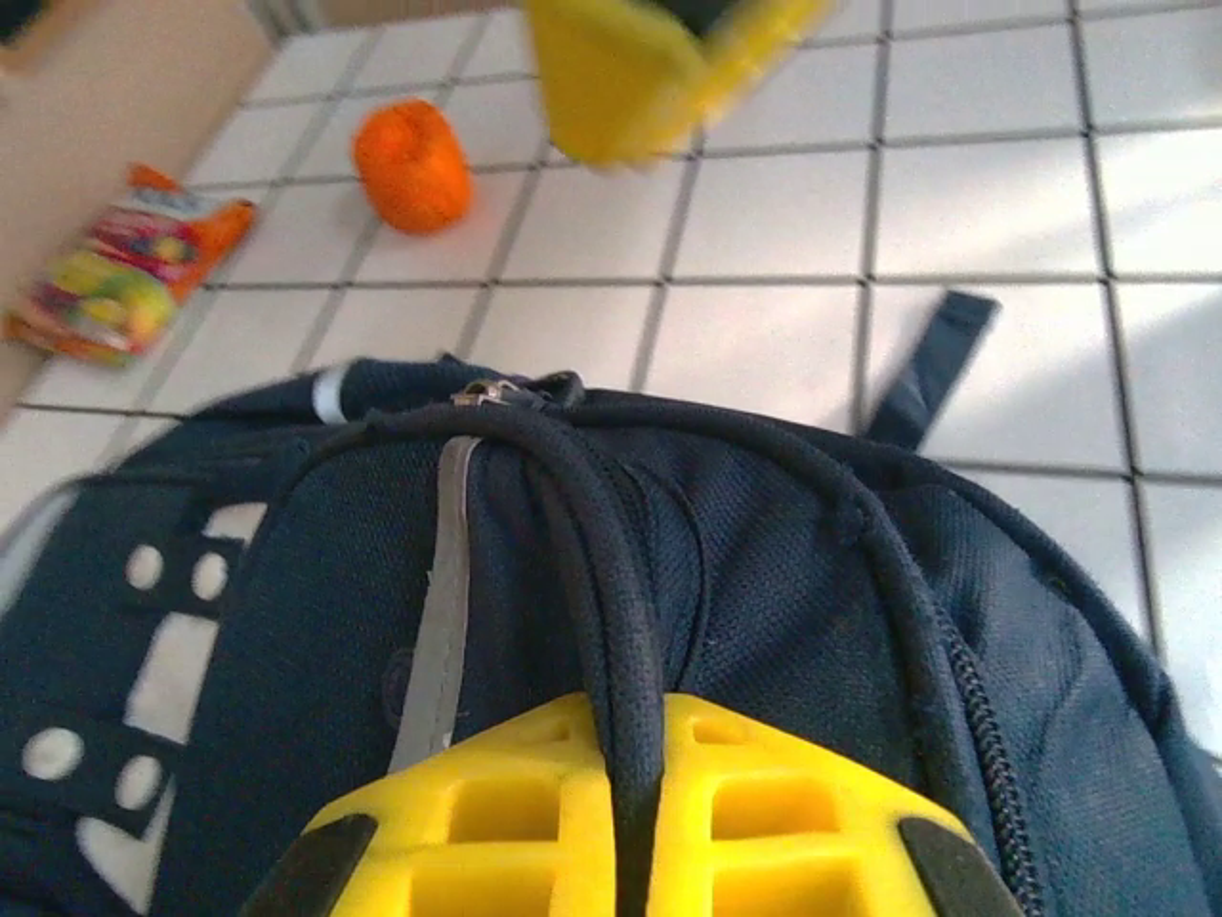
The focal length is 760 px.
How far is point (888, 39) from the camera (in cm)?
45.2
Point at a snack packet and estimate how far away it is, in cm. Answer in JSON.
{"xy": [104, 304], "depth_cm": 45.3}
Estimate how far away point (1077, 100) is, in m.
0.387
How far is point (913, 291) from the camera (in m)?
0.349
